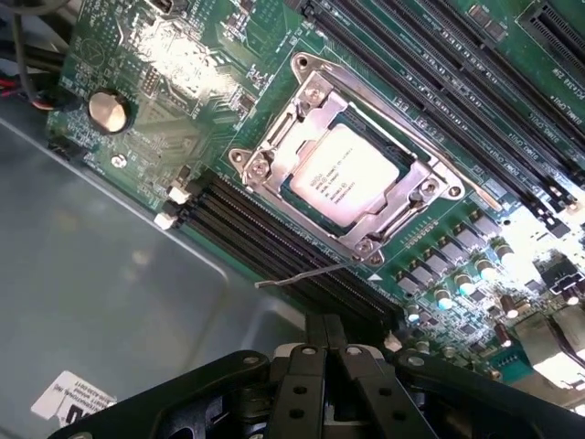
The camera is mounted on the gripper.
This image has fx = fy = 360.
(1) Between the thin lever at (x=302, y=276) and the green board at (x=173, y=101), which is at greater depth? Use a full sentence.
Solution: Given the thin lever at (x=302, y=276) and the green board at (x=173, y=101), the farther one from the lens is the thin lever.
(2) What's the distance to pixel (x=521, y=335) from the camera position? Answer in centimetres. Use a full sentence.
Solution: The camera is separated from pixel (x=521, y=335) by 19.9 cm.
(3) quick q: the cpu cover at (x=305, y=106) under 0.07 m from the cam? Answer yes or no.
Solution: no
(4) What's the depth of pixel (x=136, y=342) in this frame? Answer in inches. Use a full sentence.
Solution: Pixel (x=136, y=342) is at a depth of 6.2 in.
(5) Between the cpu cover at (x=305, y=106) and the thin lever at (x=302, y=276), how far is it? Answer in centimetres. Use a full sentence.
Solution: The distance of the thin lever at (x=302, y=276) from the cpu cover at (x=305, y=106) is about 9.8 cm.
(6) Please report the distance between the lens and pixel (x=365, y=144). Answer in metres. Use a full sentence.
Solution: Pixel (x=365, y=144) lies at roughly 0.164 m from the camera.
